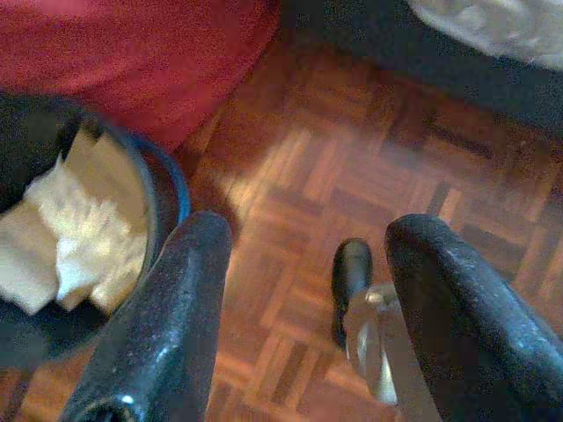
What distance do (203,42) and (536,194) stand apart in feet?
2.086

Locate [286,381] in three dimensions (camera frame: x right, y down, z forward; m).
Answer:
(0.010, 0.315, 0.642)

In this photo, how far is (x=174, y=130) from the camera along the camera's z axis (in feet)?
1.824

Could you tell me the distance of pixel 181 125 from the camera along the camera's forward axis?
0.562m

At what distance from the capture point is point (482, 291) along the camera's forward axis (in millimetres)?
62

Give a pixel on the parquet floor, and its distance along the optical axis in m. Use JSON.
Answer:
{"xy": [299, 149], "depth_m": 0.651}

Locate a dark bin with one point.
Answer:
(176, 188)

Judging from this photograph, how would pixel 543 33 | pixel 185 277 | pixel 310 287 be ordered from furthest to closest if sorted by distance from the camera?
pixel 310 287 > pixel 543 33 > pixel 185 277

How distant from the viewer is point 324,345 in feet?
2.105

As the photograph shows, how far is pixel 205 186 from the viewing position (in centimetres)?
65.2

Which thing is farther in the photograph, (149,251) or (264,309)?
(264,309)

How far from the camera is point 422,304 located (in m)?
0.080

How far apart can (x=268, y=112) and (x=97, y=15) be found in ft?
1.177

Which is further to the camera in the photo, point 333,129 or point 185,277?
point 333,129

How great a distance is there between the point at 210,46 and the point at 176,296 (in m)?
0.500

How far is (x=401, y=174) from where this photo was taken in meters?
0.648

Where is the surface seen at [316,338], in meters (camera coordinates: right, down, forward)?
(0.064, 0.234, 0.643)

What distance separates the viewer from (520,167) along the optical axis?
646 mm

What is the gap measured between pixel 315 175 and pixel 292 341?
308 millimetres
